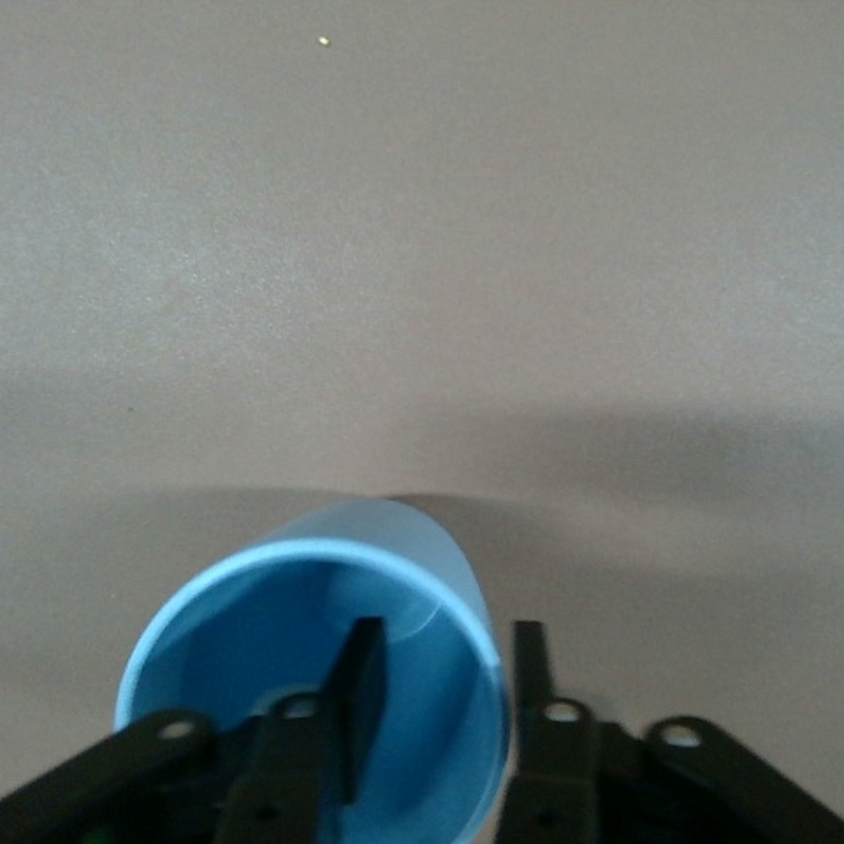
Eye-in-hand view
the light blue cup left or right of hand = left
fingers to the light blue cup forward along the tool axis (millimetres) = 26
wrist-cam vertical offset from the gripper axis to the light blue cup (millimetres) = 3 up
